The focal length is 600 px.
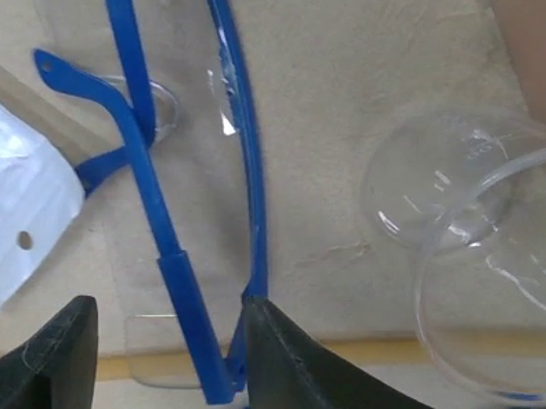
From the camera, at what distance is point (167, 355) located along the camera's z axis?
20.3 cm

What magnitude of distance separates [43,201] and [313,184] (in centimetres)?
8.1

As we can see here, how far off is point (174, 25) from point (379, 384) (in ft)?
0.389

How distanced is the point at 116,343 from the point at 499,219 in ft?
0.426

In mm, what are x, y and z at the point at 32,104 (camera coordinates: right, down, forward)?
(-72, -30, 173)

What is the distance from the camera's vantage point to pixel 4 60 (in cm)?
16.8

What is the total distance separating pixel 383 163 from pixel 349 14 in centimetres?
4.4

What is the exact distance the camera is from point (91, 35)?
0.169m

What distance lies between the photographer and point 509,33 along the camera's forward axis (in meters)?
0.175

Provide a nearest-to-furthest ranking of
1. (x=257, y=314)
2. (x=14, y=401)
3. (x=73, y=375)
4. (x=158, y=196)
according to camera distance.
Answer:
(x=14, y=401)
(x=73, y=375)
(x=257, y=314)
(x=158, y=196)

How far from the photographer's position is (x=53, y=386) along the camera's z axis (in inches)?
3.34

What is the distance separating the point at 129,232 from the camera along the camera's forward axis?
0.617ft

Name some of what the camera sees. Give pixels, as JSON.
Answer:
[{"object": "clear beaker", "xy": [545, 277]}, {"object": "blue-framed goggles", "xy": [148, 187]}]

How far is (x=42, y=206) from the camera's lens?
0.556ft

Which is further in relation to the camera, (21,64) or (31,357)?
(21,64)

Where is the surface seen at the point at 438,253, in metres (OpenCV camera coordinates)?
(0.051, 0.016, 0.199)

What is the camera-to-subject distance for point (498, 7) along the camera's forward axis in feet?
0.567

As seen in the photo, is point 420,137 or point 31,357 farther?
point 420,137
